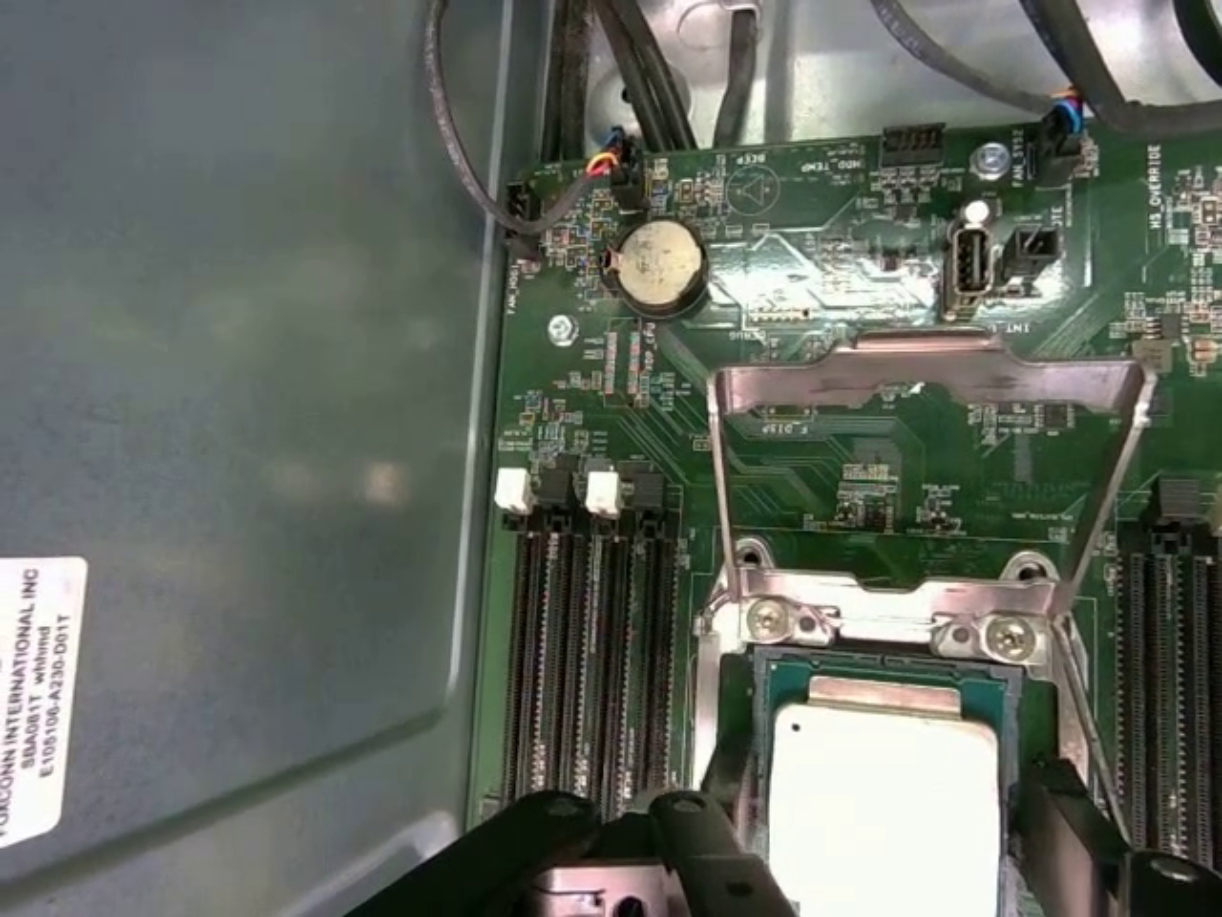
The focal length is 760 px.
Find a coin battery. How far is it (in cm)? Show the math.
Position in the image: (657, 260)
Opposite edges: (623, 232), (697, 300)
Size in the image = √((697 − 623)² + (300 − 232)²) = 100 px
True size ≈ 2.3 cm
Depth = focal length × true size / size in the image = 760 × 2.3 / 100 = 17.5 cm
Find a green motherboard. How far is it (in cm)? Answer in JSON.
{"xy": [575, 383], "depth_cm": 17.5}
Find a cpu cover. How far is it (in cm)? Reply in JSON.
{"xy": [932, 367], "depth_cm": 14.2}
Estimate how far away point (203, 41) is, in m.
0.098
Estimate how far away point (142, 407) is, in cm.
9.1
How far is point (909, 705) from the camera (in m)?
0.146
